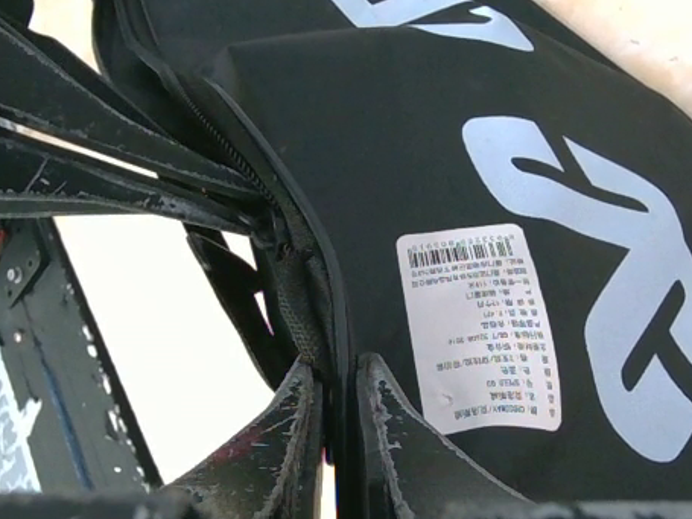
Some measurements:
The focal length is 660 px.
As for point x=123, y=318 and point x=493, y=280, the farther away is point x=123, y=318.
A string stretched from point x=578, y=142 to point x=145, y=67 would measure 14.4 cm.
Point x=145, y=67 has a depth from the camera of 20.0 cm.
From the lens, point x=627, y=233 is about 20.4 cm away.
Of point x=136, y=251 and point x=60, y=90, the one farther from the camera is point x=136, y=251.
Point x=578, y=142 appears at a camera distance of 22.6 cm.
